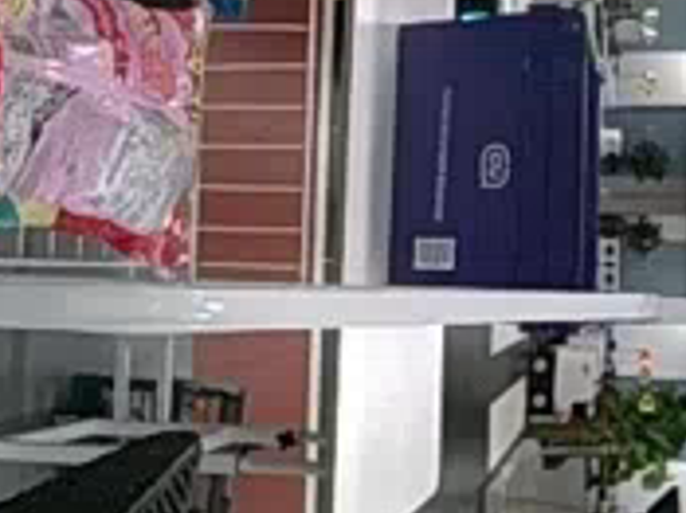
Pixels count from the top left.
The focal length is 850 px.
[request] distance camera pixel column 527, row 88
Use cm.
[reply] 135.6 centimeters
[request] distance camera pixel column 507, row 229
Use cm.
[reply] 135.8 centimeters
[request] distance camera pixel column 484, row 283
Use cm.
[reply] 137.1 centimeters
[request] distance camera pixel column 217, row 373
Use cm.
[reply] 223.2 centimeters
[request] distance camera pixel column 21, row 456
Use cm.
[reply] 166.3 centimeters
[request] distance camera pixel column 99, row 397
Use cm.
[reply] 203.0 centimeters
